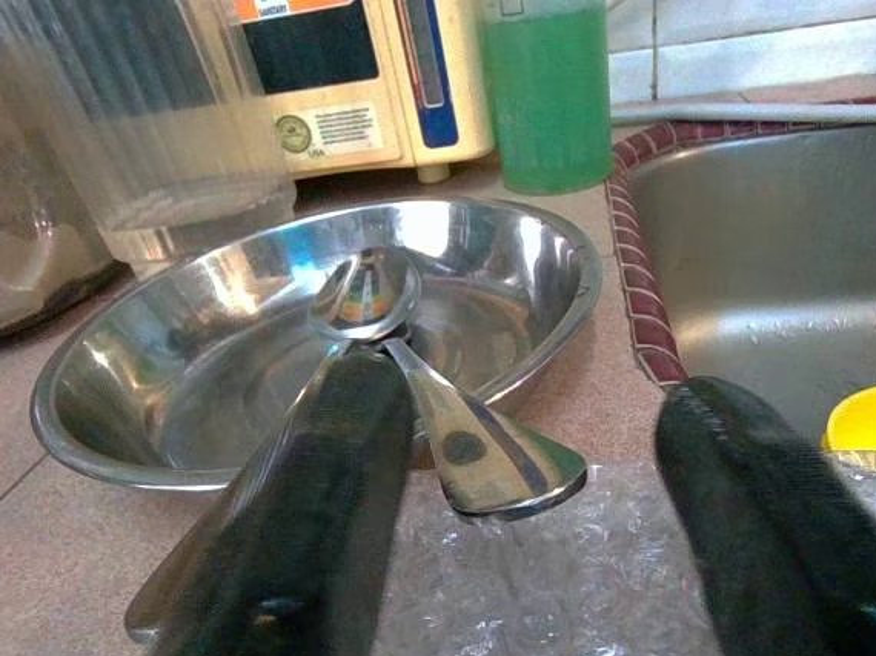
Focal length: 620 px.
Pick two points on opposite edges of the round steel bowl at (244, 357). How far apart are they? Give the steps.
Physical size ≈ 15.7 cm
Endpoints: (33, 417), (598, 259)
Size in pixels = √((598 − 33)² + (417 − 259)²) = 587 px
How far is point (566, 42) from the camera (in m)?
0.28
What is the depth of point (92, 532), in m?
0.16
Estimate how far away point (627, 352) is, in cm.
19.3
